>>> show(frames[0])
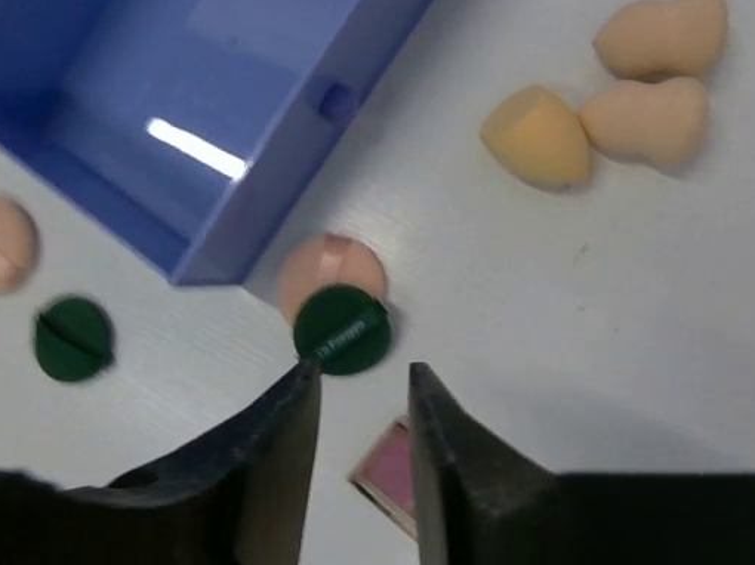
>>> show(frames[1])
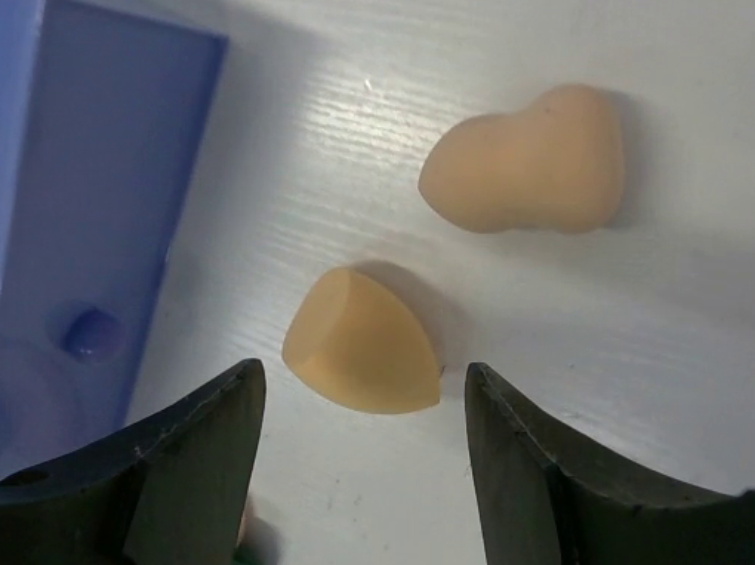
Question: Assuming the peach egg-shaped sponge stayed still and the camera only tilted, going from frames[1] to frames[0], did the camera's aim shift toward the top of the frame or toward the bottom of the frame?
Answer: toward the bottom of the frame

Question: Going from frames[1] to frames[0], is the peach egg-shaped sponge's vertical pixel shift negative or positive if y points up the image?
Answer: positive

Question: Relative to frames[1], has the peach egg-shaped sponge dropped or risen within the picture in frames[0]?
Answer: risen

